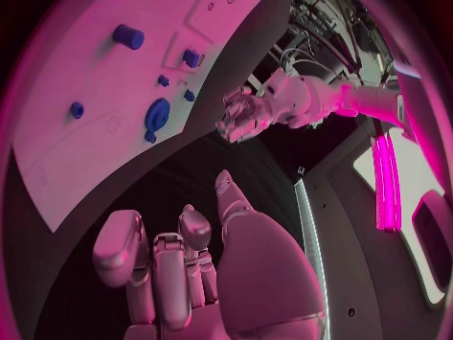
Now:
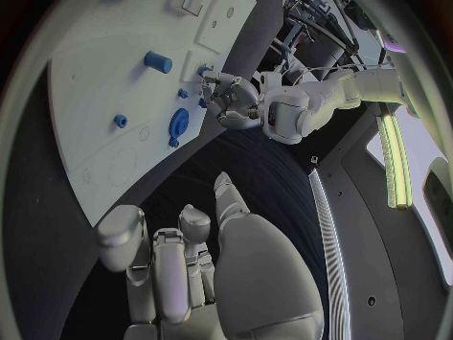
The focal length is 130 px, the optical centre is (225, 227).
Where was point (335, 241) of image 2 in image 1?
[317, 251]
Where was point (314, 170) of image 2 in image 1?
[300, 180]
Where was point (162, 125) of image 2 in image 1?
[136, 116]
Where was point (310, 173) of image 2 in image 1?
[296, 183]
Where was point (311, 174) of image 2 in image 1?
[297, 184]
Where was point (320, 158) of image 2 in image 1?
[306, 169]
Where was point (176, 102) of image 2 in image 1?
[155, 90]
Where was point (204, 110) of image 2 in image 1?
[190, 104]
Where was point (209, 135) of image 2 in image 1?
[194, 132]
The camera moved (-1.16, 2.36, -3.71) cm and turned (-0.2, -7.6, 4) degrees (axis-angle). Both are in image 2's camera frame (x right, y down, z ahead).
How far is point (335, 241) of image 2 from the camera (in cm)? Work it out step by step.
In image 1: (317, 251)
Lens distortion: too large to triangulate
Depth ≈ 134.8 cm
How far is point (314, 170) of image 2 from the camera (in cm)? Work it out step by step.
In image 1: (300, 180)
Lens distortion: too large to triangulate
Depth ≈ 254.9 cm
